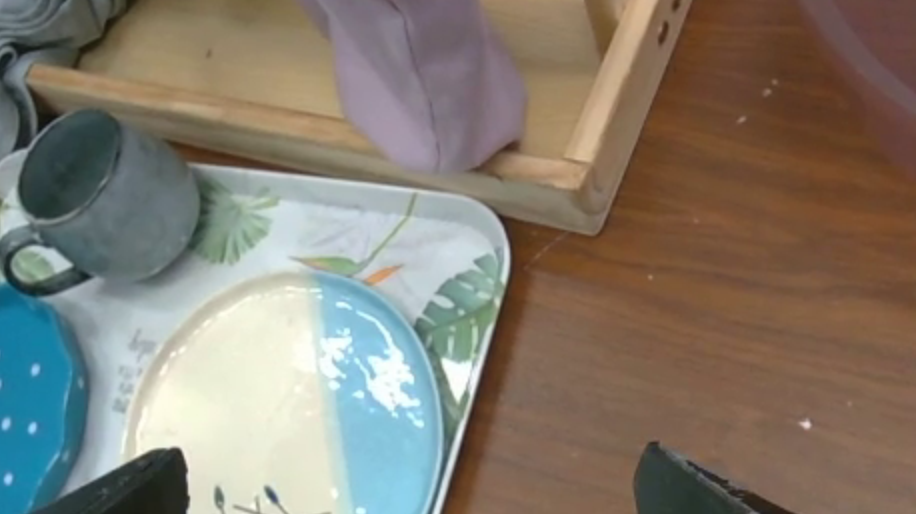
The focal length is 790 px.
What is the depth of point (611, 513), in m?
0.39
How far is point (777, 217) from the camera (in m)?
0.39
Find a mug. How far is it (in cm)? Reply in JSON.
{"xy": [109, 197], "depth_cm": 45.0}
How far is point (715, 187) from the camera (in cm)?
40.9
